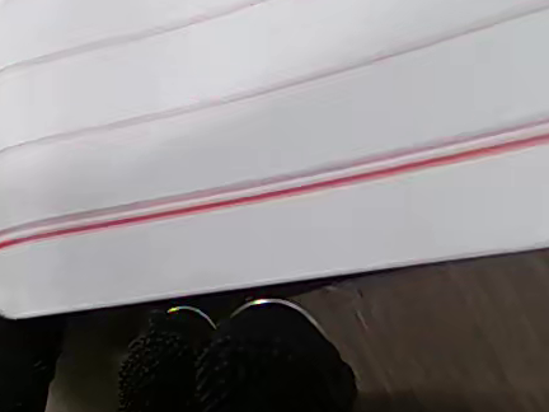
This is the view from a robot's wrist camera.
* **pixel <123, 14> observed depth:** 141 millimetres
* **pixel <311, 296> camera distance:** 130 millimetres
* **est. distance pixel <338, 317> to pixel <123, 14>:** 72 millimetres
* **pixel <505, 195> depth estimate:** 118 millimetres
